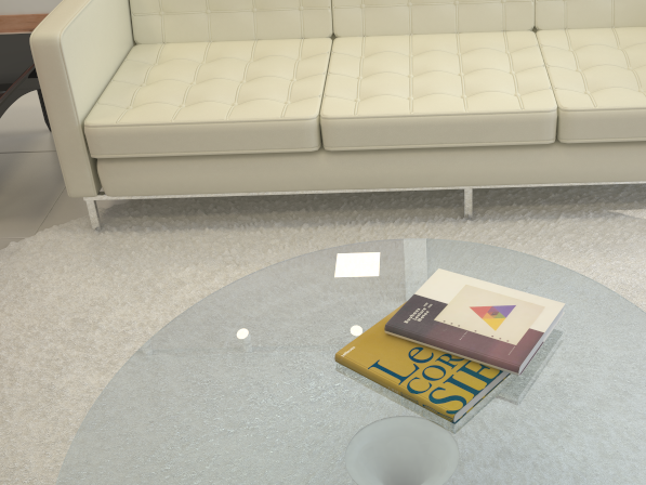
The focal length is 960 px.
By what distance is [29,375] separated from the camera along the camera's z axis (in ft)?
9.22

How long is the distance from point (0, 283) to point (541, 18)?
218cm

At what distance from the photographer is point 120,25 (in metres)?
3.68

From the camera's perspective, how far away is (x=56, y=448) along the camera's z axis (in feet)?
8.32

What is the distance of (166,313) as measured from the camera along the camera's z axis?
301 centimetres

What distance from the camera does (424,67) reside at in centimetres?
344

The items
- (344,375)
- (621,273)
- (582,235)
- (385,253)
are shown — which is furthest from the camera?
(582,235)

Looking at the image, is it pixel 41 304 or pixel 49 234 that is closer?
pixel 41 304

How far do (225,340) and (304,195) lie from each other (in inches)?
56.9

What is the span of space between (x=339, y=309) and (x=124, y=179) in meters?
1.32

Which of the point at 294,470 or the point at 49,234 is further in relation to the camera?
the point at 49,234

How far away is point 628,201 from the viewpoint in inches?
132

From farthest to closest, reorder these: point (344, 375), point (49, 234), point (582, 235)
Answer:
point (49, 234), point (582, 235), point (344, 375)

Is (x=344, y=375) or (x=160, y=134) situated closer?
(x=344, y=375)

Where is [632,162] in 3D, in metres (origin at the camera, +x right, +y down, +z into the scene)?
(1.03, -0.27, 3.13)

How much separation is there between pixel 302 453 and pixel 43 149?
104 inches

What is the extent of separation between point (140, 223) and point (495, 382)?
6.15 feet

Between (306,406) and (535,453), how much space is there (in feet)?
1.56

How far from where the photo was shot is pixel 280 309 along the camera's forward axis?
2.29 metres

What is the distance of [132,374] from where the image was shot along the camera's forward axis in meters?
2.13

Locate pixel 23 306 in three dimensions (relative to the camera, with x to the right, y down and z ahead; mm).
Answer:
(-937, 202, 3103)

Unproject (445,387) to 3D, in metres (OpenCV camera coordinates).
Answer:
(0.25, 0.30, 1.96)

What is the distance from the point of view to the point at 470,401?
6.28 feet
